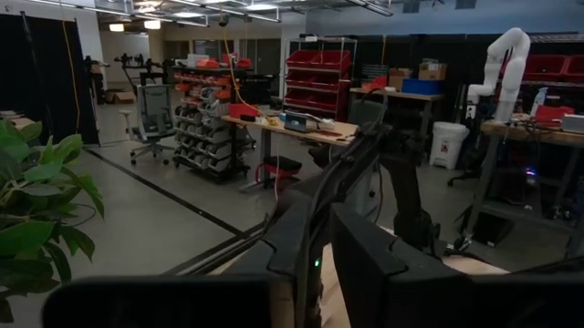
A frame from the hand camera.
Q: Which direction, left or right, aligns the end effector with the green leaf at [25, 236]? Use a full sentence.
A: In this image, the green leaf at [25, 236] sits on the gripper's left.
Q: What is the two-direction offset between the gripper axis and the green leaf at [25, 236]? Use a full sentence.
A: The sideways and vertical offset from the gripper's axis to the green leaf at [25, 236] is 21.5 centimeters left and 7.1 centimeters down.
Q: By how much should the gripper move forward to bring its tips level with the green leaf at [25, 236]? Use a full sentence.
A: Only counting the approach direction, the green leaf at [25, 236] is forward of the fingertip plane by 9.4 centimeters.
